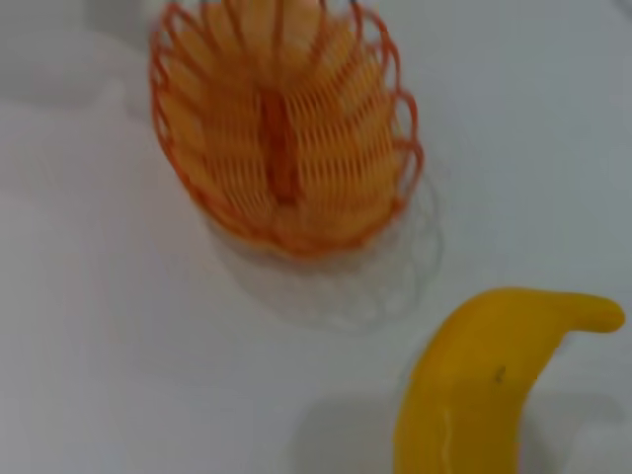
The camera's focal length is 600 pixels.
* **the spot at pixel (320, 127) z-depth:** 12.7 in
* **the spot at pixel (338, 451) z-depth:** 9.2 in
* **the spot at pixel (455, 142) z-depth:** 13.2 in
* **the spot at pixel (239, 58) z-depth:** 12.8 in
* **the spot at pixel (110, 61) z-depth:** 13.1 in
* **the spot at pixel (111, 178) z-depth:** 11.4 in
